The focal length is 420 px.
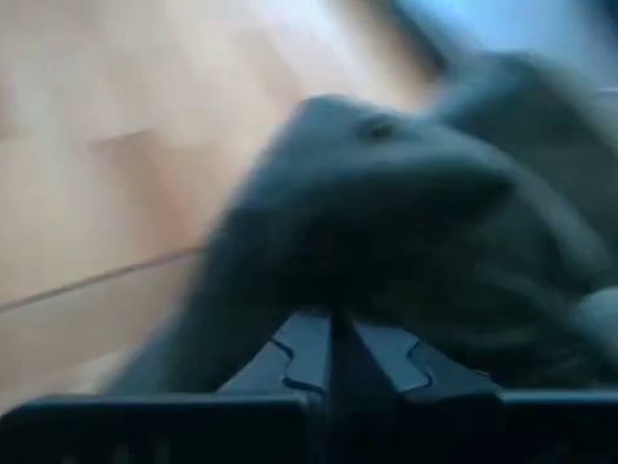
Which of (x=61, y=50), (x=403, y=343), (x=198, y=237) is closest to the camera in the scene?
(x=403, y=343)

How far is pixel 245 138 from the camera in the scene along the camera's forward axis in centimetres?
28.9

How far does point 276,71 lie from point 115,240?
0.175m

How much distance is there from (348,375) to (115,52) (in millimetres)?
303

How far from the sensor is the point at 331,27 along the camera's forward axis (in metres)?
0.354

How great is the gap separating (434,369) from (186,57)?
30.8cm

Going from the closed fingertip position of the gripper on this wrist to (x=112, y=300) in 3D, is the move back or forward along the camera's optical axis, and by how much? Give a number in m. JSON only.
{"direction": "forward", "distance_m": 0.118}

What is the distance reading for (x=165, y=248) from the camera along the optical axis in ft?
0.805

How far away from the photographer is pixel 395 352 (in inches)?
2.79

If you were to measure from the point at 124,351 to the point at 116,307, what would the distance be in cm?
2.5

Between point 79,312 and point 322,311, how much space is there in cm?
18.4

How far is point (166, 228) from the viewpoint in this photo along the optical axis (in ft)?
0.821

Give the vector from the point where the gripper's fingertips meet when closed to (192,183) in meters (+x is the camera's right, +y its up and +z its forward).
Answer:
(-0.083, 0.050, 0.157)

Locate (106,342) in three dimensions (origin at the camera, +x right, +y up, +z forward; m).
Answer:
(-0.108, -0.059, 0.218)

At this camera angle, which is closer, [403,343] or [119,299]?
[403,343]

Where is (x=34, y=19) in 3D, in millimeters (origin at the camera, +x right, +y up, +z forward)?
(-199, 153, 295)

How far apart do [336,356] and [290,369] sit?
0.101 ft

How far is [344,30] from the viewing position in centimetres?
35.6

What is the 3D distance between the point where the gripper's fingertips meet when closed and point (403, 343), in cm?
3.6

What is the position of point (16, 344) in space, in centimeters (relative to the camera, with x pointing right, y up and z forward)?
(-15.1, -5.8, 20.8)

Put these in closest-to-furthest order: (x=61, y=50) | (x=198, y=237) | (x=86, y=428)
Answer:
(x=86, y=428) < (x=198, y=237) < (x=61, y=50)

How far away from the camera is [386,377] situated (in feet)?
0.212

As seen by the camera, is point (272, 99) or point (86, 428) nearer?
point (86, 428)

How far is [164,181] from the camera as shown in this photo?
262 millimetres

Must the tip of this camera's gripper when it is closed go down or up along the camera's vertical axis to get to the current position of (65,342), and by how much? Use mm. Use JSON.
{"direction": "down", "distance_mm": 38}

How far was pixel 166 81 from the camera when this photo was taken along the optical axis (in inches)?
11.63
